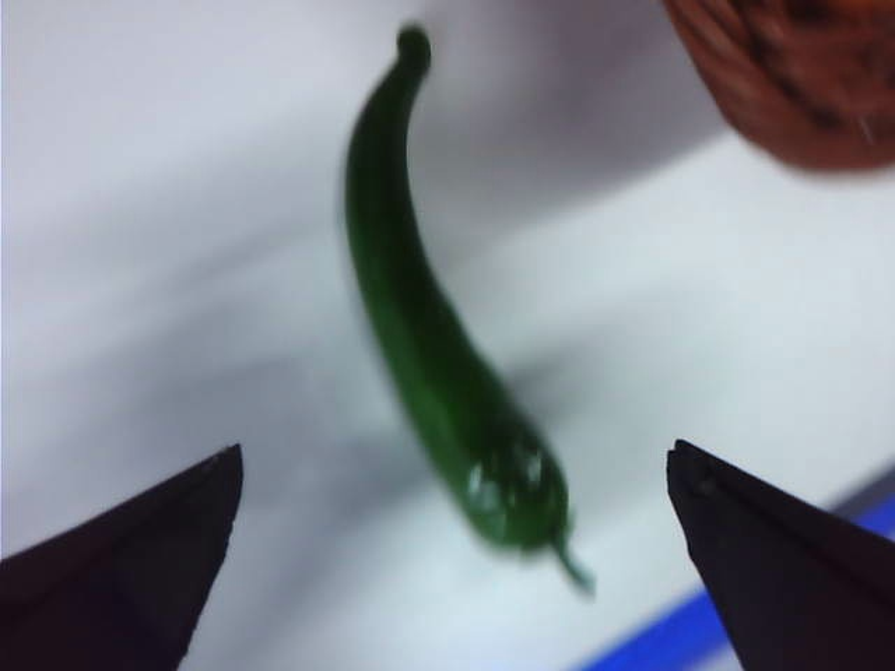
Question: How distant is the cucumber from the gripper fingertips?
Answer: 5 cm

